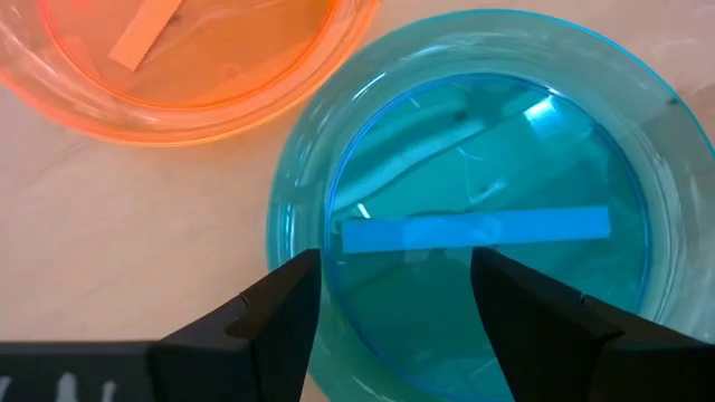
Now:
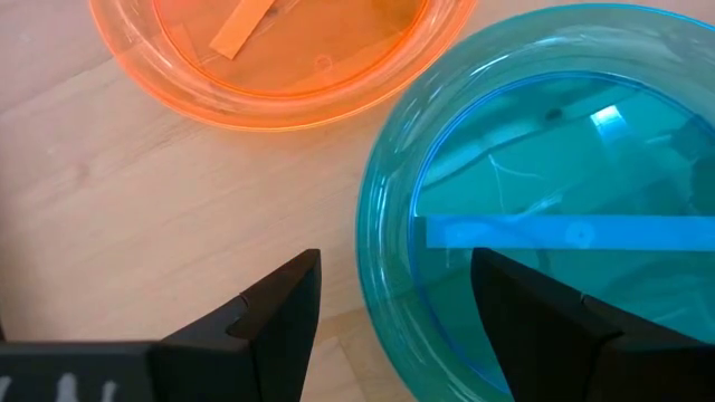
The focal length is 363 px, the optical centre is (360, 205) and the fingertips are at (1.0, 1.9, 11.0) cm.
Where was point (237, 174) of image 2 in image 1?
[146, 191]
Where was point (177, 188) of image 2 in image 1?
[81, 208]
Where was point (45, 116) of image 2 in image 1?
out of view
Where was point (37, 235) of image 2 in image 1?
out of view
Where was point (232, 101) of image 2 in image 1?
[135, 114]
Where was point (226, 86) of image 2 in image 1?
[128, 99]
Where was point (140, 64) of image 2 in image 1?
[24, 78]
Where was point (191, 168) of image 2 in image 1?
[95, 186]
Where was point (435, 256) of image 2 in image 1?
[352, 262]
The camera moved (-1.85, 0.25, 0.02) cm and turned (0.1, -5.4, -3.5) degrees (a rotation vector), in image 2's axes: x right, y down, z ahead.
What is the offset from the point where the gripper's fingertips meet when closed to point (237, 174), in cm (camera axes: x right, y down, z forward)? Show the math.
Match in image 1: (146, 191)
Lens distortion: small
Without the rotation = (146, 191) rotated by (-0.1, 5.4, 3.5) degrees = (191, 181)
Disparity in x = 191 − 237 = -46 px
Pixels from centre = 191 − 360 = -169 px
Depth = (focal length × move right − pixels from centre × move ahead) ÷ disparity = (363 × (-1.85) − (-169) × 0.02) ÷ (-46) = (-671.55 − (-3.38)) ÷ (-46) = -668.17 ÷ (-46) = 14.5 cm
Right of the camera = (x − centre x) × depth ÷ focal length = (237 − 360) × 14.5 ÷ 363 = -4.9 cm
Down from the camera = (y − centre y) × depth ÷ focal length = (174 − 205) × 14.5 ÷ 363 = -1.2 cm
From the fingertips = (right, down, depth) − fingertips = (-4.9, -1.2, 14.5) − (1.0, 1.9, 11.0) = (-5.9, -3.1, 3.5) cm
Between the fingers? no
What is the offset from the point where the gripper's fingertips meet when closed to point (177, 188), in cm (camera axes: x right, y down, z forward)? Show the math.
Match in image 1: (81, 208)
Lens distortion: small
Without the rotation = (81, 208) rotated by (-0.1, 5.4, 3.5) degrees = (132, 193)
Disparity in x = 132 − 177 = -45 px
Pixels from centre = 132 − 360 = -228 px
Depth = (focal length × move right − pixels from centre × move ahead) ÷ disparity = (363 × (-1.85) − (-228) × 0.02) ÷ (-45) = (-671.55 − (-4.56)) ÷ (-45) = -666.99 ÷ (-45) = 14.8 cm
Right of the camera = (x − centre x) × depth ÷ focal length = (177 − 360) × 14.8 ÷ 363 = -7.5 cm
Down from the camera = (y − centre y) × depth ÷ focal length = (188 − 205) × 14.8 ÷ 363 = -0.7 cm
From the fingertips = (right, down, depth) − fingertips = (-7.5, -0.7, 14.8) − (1.0, 1.9, 11.0) = (-8.5, -2.6, 3.8) cm
Between the fingers? no
